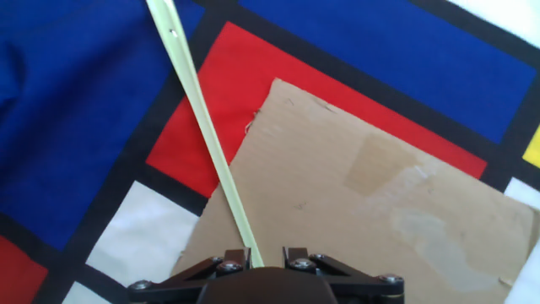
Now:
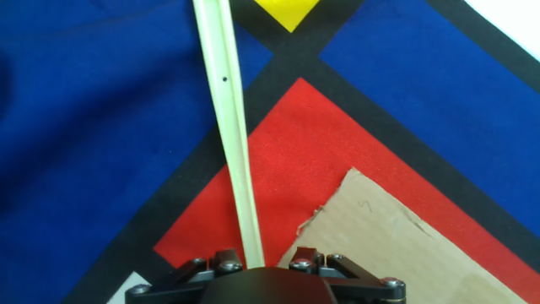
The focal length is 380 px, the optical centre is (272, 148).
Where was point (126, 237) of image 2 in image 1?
[124, 158]
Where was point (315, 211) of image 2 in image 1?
[254, 113]
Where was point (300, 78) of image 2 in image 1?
[228, 22]
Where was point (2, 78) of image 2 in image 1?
[16, 61]
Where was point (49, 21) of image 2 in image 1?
[41, 17]
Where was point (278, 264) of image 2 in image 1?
[234, 156]
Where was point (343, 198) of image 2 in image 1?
[273, 101]
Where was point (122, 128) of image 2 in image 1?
[107, 82]
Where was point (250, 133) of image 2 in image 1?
[198, 69]
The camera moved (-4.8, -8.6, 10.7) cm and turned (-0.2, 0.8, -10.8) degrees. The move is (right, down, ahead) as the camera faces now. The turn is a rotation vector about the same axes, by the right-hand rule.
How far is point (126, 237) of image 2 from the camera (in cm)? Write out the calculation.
In image 1: (124, 158)
Lens distortion: small
Corrected for the turn = (124, 158) rotated by (0.2, -0.8, 10.8) degrees = (119, 128)
Shift in y = 128 - 237 = -109 px
Pixels from centre = 128 - 148 = -20 px
Depth = (focal length × move down - pixels from centre × move ahead) / shift = (380 × (-8.6) - (-20) × 10.7) / (-109) = (-3268 - (-214)) / (-109) = -3054 / (-109) = 28.0 cm
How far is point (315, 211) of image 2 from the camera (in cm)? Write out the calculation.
In image 1: (254, 113)
Lens distortion: small
Corrected for the turn = (254, 113) rotated by (0.2, -0.8, 10.8) degrees = (256, 108)
Shift in y = 108 - 211 = -103 px
Pixels from centre = 108 - 148 = -40 px
Depth = (focal length × move down - pixels from centre × move ahead) / shift = (380 × (-8.6) - (-40) × 10.7) / (-103) = (-3268 - (-428)) / (-103) = -2840 / (-103) = 27.6 cm
